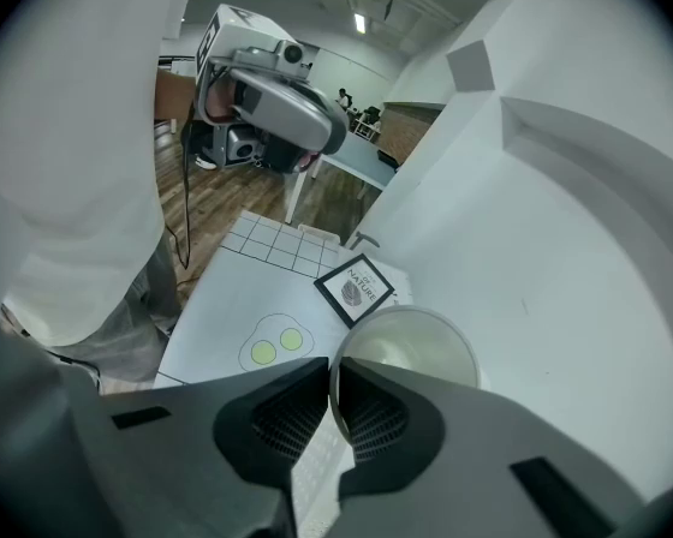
<question>Would you say point <383, 144> or point <388, 162> is farther from the camera? Reply in plain English.</question>
<answer>Between point <388, 162> and point <383, 144>, the one that lies farther from the camera is point <383, 144>.</answer>
<question>Give the depth of point <386, 357> relative to the camera. Use centimetres. Reply in plain English.</question>
<answer>Point <386, 357> sits 13 centimeters from the camera.</answer>
<question>How far away does point <233, 261> sit from the point where this was shot (centimetres)? Reply in plain English.</question>
<answer>In this image, the depth of point <233, 261> is roughly 39 centimeters.</answer>
<question>Find out if point <389, 259> is farther than 50 centimeters from the camera
(Y/N)</question>
<answer>Y</answer>
